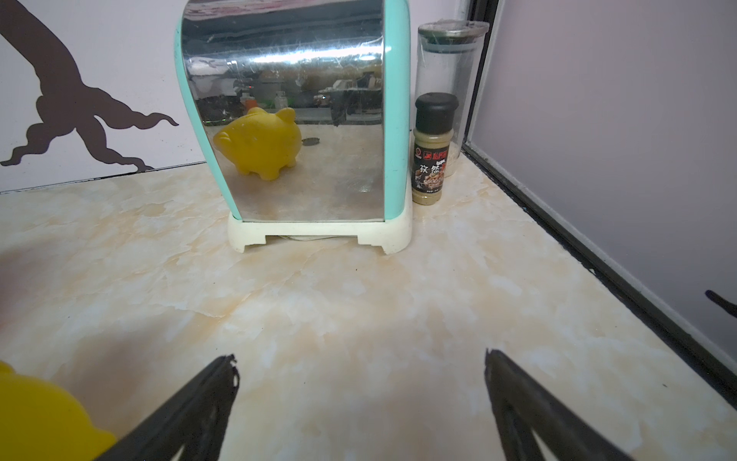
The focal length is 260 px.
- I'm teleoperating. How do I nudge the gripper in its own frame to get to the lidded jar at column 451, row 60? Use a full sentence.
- It's 3.6 inches right, 4.2 inches up and 9.4 inches forward in the gripper's frame.
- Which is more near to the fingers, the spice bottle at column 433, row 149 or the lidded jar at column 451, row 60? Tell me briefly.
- The spice bottle is nearer.
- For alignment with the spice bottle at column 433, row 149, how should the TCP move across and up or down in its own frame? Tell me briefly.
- You'd move 2.9 inches right and 1.2 inches up.
